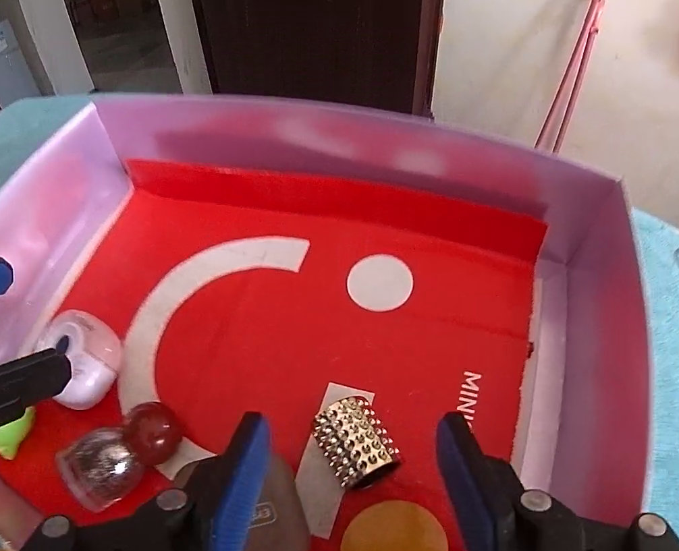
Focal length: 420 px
Pixel 660,212 has a depth from the camera of 40.4 inches.
In this image, the depth of pixel 260,116 is roughly 7.8 inches.
Pixel 213,222 is at a depth of 9.1 inches.
Relative to the camera, pixel 522,351 sits at a depth of 6.8 inches.
Along the camera's viewing axis, pixel 663,320 is 7.2 inches out.
The distance from the camera to pixel 337,9 comes out to 30.5 inches.
